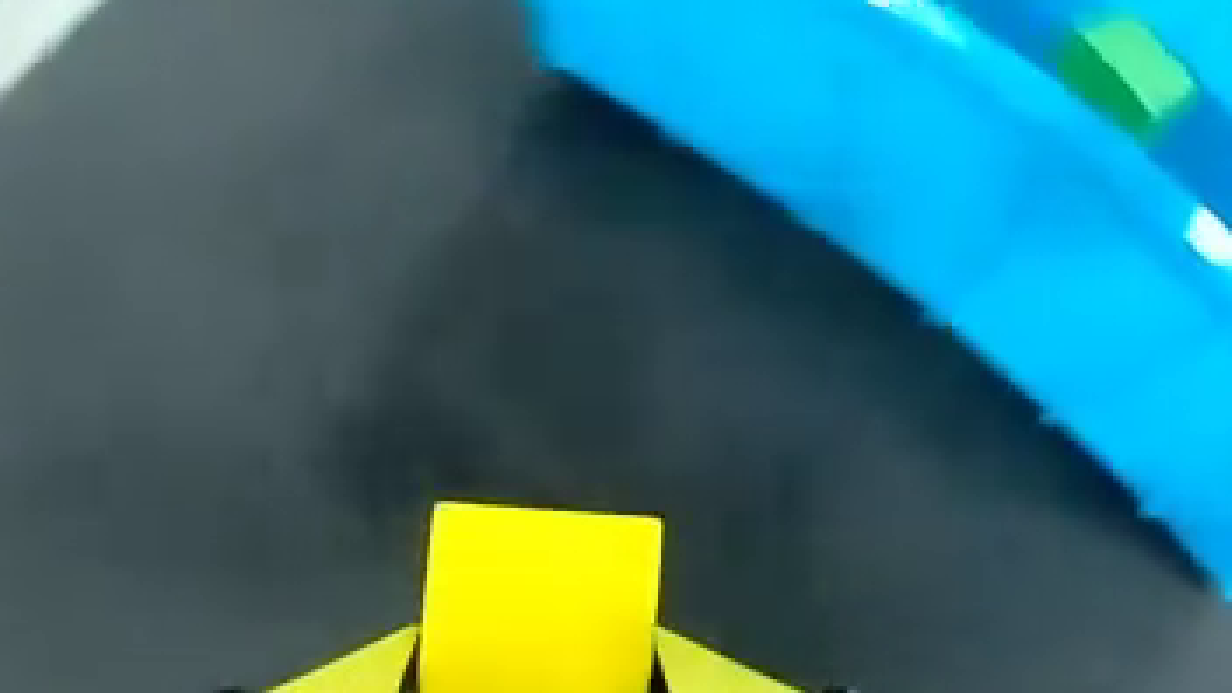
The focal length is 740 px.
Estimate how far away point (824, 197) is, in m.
0.14
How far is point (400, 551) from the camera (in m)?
0.14
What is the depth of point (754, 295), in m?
0.15
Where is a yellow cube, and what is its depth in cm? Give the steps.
Location: (540, 596)
Opposite edges: (425, 615), (652, 632)
Apparent size = sqrt((652 - 425)^2 + (632 - 615)^2) = 228 px
Physical size: about 3.4 cm
Distance from the camera = focal length * physical size / apparent size = 740 * 3.4 / 228 = 11.0 cm
